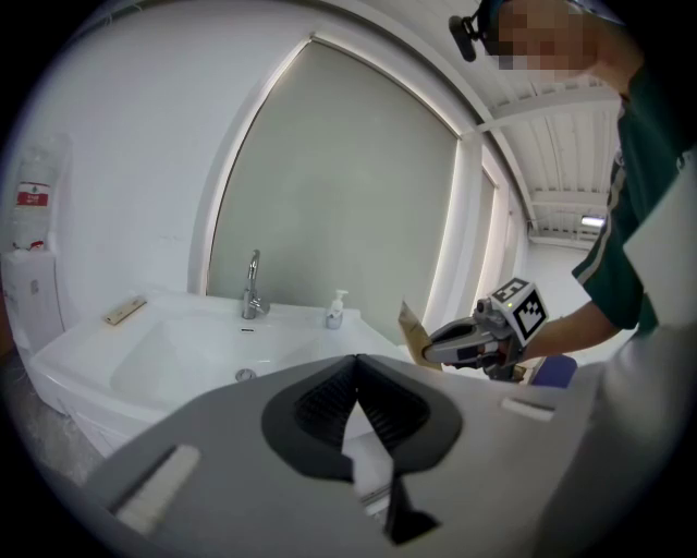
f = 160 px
Give the depth of the spot at pixel (377, 308) relative to the camera. Measure in centimetres. A rough figure will do.
Answer: ~109 centimeters
Depth-wise, which is further back, the spot at pixel (316, 171) or the spot at pixel (297, 328)?
Answer: The spot at pixel (316, 171)
Okay, the spot at pixel (482, 228) versus the spot at pixel (395, 230): which one's closer to the camera?
Answer: The spot at pixel (395, 230)
Not the pixel distance, the real one: how far is the spot at pixel (395, 230) from the spot at pixel (496, 208) in centimetres? A rough figure will do.
Answer: ~188 centimeters
Relative to the camera, is the spot at pixel (392, 299) farther off than the spot at pixel (496, 208)?
Answer: Nope
distance the spot at pixel (316, 171) and the spot at pixel (377, 308)
Measure in centimetres. A rough figure will do.
Answer: ~90 centimeters
